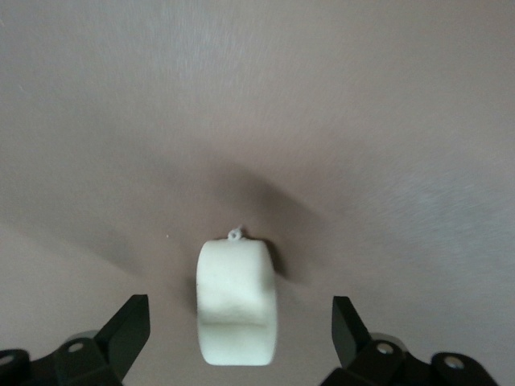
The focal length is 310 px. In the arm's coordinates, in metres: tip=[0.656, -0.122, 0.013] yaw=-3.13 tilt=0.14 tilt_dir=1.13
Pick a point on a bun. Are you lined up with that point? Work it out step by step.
Bun: pixel (237, 301)
Going straight down, the gripper lands at: (240, 314)
Error right in the image ≈ 0.001 m
Error up in the image ≈ 0.016 m
Image right, in the arm's axes = (cos(yaw), sin(yaw)) = (cos(-3.13), sin(-3.13)) = (-1.000, -0.012)
Image up, in the arm's axes = (-sin(yaw), cos(yaw)) = (0.012, -1.000)
Move = error right × image right + error up × image up = 0.001 × (-1.000, -0.012) + 0.016 × (0.012, -1.000) = (-0.001, -0.016) m
Target = tip + move = (0.656, -0.122) + (-0.001, -0.016) = (0.655, -0.138) m
Distance to move = √((-0.001)² + (-0.016)²) = 0.016 m
Lined up (within 0.02 m)? 0.016 < 0.02, so yes
